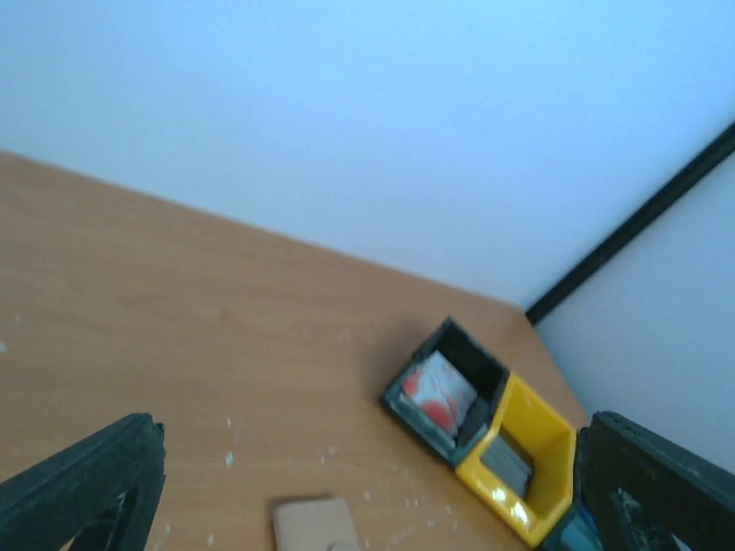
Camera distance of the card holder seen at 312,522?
41.5 cm.
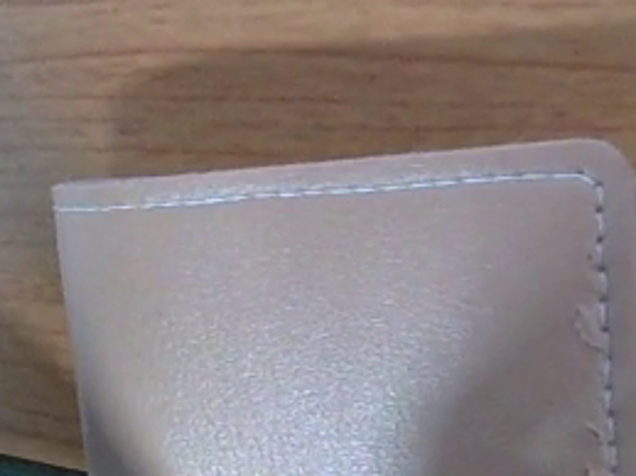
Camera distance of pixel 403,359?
10.4 cm.
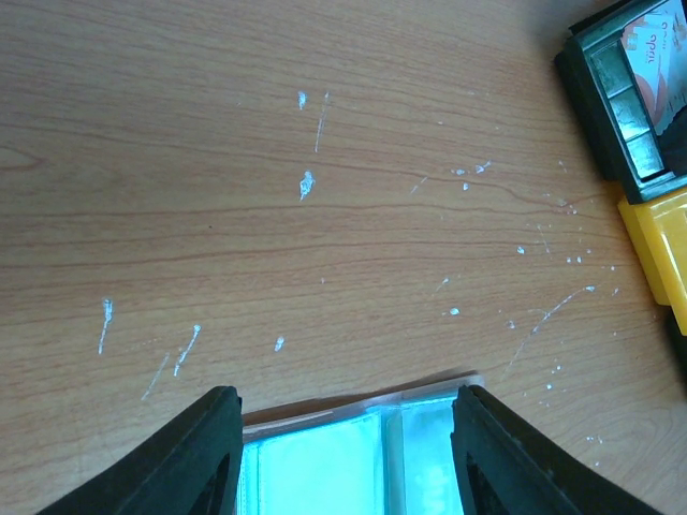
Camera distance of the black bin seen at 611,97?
26.1 cm.
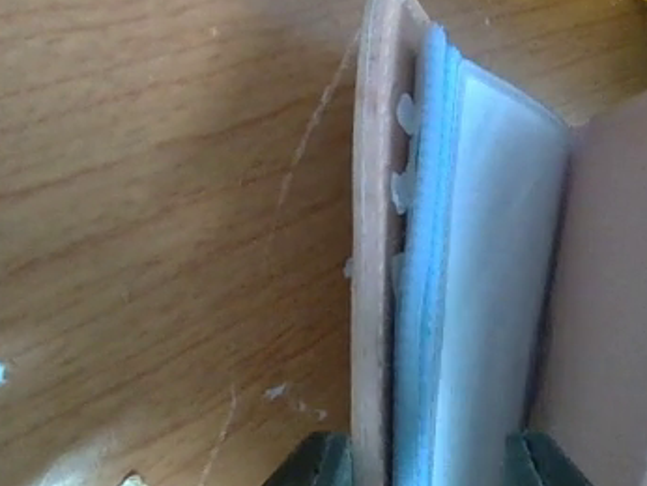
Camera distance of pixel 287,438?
13.2 cm.
